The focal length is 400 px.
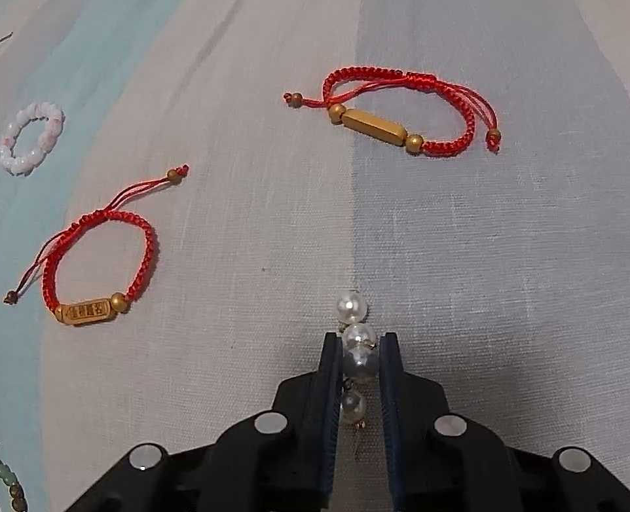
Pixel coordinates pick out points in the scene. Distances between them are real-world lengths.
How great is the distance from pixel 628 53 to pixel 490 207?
16.1 cm

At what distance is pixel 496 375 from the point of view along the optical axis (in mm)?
124

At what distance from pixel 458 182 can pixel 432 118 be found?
3.6 cm

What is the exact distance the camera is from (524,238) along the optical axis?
0.458ft

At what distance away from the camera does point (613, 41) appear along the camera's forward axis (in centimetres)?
17.3

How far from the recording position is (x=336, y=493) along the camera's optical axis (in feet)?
0.396

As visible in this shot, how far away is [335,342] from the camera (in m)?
0.117

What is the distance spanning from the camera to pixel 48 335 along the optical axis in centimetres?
16.4

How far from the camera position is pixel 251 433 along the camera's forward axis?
0.240 feet

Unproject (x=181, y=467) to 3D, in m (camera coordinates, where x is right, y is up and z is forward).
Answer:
(-0.028, -0.042, 0.070)

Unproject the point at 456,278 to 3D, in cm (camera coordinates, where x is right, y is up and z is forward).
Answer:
(5.1, -0.8, 13.9)

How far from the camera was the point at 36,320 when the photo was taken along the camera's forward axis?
0.169 meters

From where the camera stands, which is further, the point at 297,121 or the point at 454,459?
the point at 297,121

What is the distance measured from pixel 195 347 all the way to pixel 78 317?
5.9cm

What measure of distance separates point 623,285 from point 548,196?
49 mm

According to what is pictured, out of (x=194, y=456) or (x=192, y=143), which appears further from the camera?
(x=192, y=143)

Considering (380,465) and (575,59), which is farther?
(575,59)

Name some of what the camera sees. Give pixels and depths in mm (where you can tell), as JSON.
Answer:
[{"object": "gold bar", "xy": [373, 127], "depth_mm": 163}, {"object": "green-brown bead bracelet", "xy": [2, 506]}, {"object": "gold plate", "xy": [88, 312], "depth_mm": 155}]
